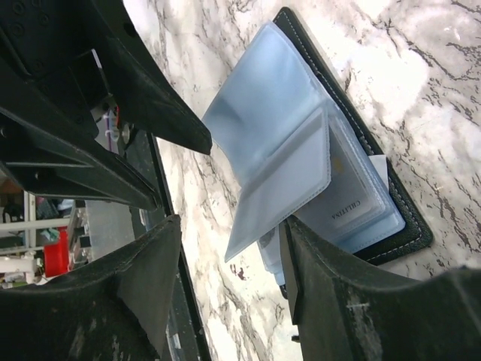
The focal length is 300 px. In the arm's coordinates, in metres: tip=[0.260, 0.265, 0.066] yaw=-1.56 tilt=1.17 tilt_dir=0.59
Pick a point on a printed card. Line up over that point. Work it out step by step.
Printed card: pixel (349, 214)
Where the gripper would land: (258, 218)
Error right in the picture ≈ 0.041 m
Error up in the picture ≈ 0.003 m
Picture right, in the arm's axes = (cos(yaw), sin(yaw)) = (cos(-1.56), sin(-1.56)) = (0.011, -1.000)
Picture up, in the arm's axes = (-sin(yaw), cos(yaw)) = (1.000, 0.011)
Move = error right × picture right + error up × picture up = 0.041 × (0.011, -1.000) + 0.003 × (1.000, 0.011) = (0.003, -0.041) m
Goal = tip + move = (0.260, 0.265) + (0.003, -0.041) = (0.263, 0.224) m
Length of the move = √(0.003² + (-0.041)²) = 0.041 m
Already lined up (within 0.02 m)? 0.041 ≥ 0.02, so no
